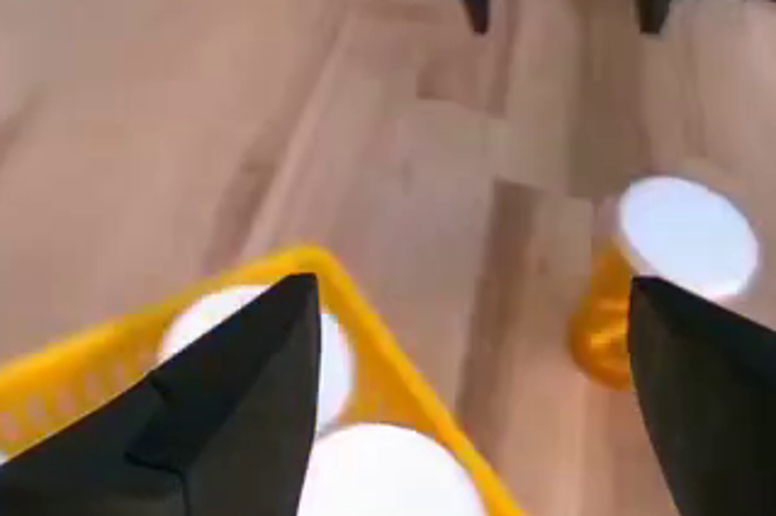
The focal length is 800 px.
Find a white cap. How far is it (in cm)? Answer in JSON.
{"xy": [684, 232], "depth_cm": 24.6}
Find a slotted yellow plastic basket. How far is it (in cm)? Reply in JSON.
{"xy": [15, 402], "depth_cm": 18.7}
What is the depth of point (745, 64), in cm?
44.0
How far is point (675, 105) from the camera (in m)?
0.401
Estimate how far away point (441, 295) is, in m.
0.294
